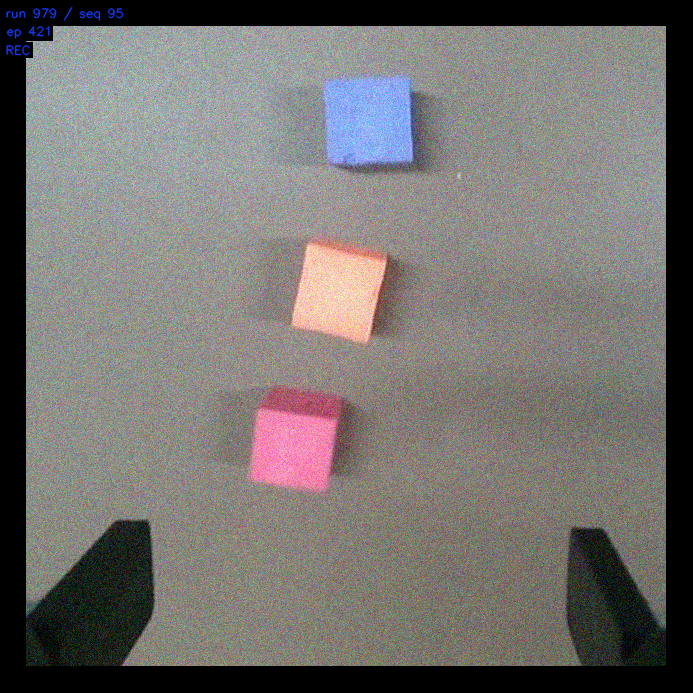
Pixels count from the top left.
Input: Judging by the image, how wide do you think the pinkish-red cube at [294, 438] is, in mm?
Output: Approximately 64 mm.
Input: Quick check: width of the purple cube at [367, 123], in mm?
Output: Approximately 64 mm.
